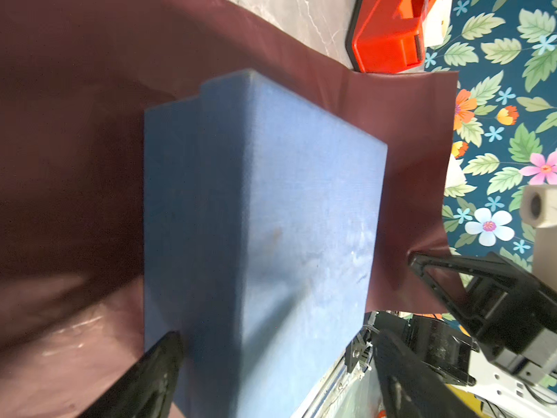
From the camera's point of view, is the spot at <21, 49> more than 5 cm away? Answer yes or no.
Yes
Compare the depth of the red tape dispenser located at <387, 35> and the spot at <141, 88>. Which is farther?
red tape dispenser located at <387, 35>
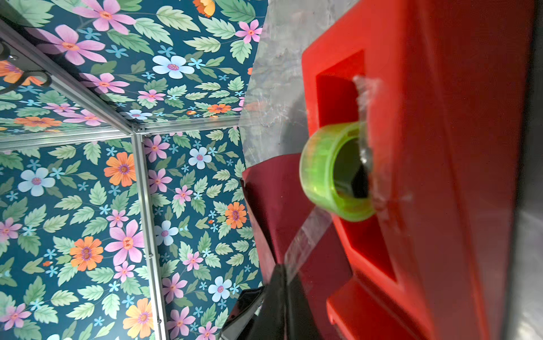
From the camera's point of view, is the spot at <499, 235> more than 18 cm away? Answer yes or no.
No
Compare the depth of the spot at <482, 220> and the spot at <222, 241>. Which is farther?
spot at <222, 241>
